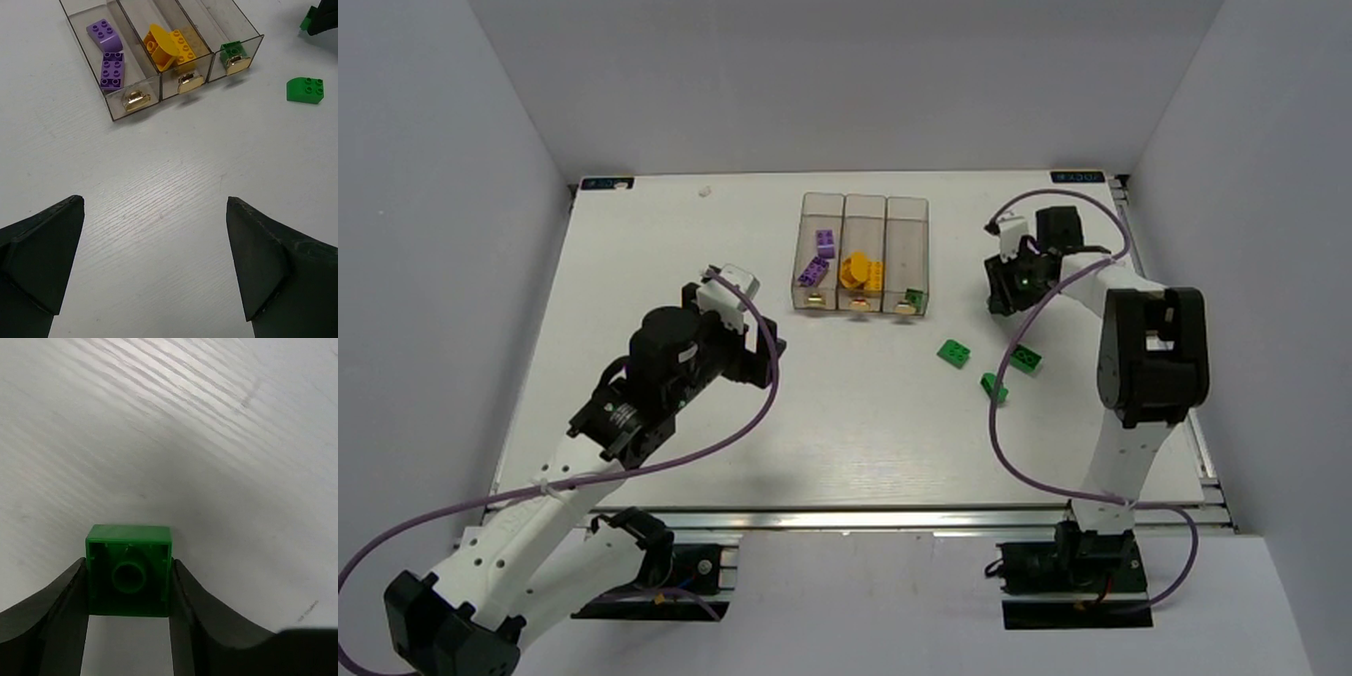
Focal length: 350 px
Quick one: depth of the held green brick near (129, 550)? I need it in cm. Leave out the unit.
=> 13.9
